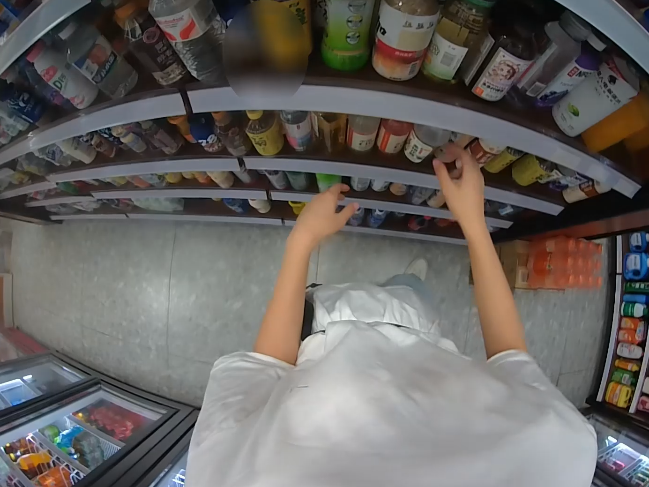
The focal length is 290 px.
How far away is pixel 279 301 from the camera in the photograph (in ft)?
1.35

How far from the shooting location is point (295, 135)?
1.807ft

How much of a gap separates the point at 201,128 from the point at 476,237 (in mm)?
574

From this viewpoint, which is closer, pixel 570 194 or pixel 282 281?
pixel 282 281

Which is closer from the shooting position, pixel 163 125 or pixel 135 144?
pixel 163 125

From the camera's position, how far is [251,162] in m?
0.68

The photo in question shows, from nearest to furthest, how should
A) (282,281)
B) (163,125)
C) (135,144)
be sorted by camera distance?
(282,281) → (163,125) → (135,144)

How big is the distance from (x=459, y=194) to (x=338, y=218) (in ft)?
0.63

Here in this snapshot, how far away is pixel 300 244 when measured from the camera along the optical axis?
1.359 ft

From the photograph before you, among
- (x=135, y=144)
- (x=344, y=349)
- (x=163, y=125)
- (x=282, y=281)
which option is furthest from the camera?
(x=135, y=144)

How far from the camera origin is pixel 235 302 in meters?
1.42

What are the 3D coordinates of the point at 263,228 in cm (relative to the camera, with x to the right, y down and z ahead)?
(-30.4, -7.8, 142.9)

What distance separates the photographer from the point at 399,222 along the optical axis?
1.24 metres

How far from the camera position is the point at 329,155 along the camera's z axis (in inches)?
25.62

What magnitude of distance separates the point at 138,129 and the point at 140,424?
146.9 centimetres

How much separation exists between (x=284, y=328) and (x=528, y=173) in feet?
2.10

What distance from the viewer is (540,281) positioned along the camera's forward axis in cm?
87.4

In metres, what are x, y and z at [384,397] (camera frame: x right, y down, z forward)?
(0.053, 0.137, 0.228)

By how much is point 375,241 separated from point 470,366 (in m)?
1.18

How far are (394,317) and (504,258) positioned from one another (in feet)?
2.79

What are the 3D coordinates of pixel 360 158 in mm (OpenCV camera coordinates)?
(83, -199, 652)

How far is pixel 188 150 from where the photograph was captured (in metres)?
0.65
